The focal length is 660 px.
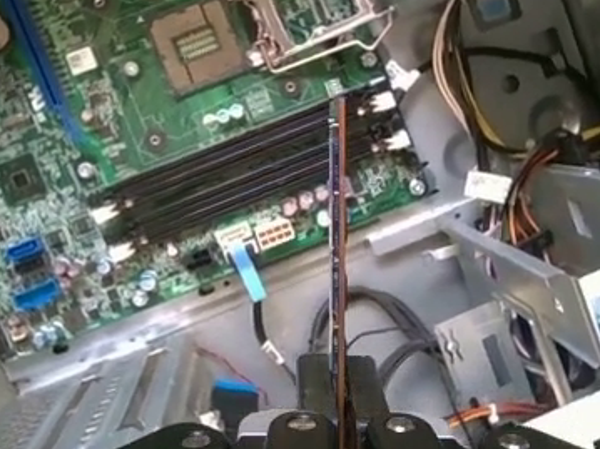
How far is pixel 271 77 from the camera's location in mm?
337

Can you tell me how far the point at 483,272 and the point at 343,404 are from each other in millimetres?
201

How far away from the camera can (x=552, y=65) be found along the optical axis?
0.354 meters

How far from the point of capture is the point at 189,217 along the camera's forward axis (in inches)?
13.35

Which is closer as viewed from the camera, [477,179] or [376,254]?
[477,179]

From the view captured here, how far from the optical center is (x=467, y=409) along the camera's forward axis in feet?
1.060

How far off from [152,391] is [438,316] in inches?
6.70

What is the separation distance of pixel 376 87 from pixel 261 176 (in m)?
0.073

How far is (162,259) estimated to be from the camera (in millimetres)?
347

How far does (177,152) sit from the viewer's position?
34.0 centimetres

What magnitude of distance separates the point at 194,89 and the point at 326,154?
0.075m

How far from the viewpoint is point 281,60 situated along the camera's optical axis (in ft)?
1.090

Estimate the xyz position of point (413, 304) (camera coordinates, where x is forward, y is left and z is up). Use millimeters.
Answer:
(376, -64, -45)

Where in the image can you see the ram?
(338,249)

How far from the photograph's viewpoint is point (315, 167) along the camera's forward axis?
0.340m

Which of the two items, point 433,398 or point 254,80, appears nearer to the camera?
point 254,80

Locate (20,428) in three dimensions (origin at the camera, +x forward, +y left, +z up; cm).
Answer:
(30.2, 12.6, -9.2)

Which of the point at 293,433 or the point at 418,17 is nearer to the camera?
the point at 293,433
